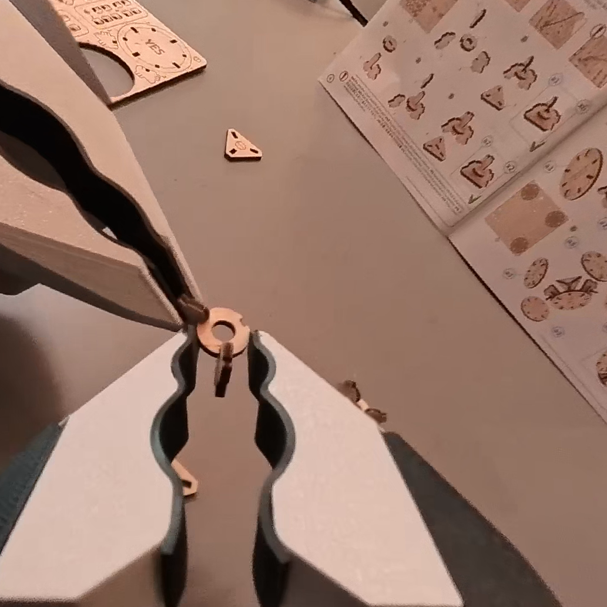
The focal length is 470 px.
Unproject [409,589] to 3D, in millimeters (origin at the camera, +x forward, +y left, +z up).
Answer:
(63, -14, -40)

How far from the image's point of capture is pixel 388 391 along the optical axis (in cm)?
28.4

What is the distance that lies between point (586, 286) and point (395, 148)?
0.572ft

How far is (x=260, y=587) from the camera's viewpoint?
0.18 m

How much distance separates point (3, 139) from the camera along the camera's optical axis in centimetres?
13.8

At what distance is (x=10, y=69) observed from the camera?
5.07 inches

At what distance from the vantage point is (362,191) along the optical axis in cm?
38.9

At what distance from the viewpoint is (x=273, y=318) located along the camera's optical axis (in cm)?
27.3

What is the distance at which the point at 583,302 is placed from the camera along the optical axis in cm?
36.9

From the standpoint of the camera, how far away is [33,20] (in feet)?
0.46

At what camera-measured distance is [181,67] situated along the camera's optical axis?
0.36 metres

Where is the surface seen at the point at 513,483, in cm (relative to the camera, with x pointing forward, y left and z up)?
(29.0, -12.0, -11.0)

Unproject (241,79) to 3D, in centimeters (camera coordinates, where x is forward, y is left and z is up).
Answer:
(39.8, 5.4, 16.8)

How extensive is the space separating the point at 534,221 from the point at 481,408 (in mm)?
146
